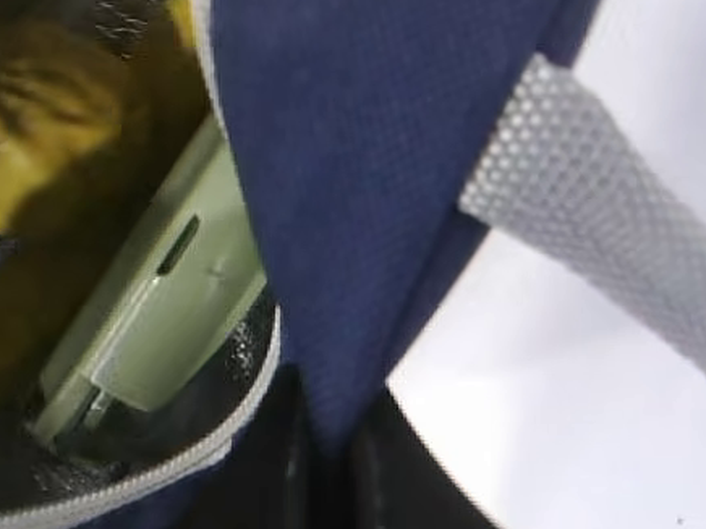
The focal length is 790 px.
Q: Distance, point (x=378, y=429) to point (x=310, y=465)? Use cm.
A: 0.9 cm
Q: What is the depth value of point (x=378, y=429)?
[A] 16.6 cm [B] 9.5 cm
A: [B] 9.5 cm
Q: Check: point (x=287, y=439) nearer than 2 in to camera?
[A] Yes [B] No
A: [B] No
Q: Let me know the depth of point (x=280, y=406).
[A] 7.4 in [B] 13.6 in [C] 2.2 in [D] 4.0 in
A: [D] 4.0 in
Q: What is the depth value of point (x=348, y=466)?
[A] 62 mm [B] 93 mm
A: [B] 93 mm
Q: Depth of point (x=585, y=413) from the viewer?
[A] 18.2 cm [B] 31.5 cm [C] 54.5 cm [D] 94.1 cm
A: [B] 31.5 cm
